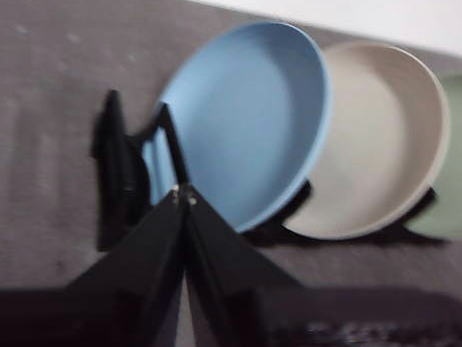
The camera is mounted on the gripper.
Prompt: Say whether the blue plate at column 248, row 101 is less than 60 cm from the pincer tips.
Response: yes

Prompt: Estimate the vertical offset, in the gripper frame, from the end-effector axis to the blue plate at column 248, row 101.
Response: 6.7 cm down

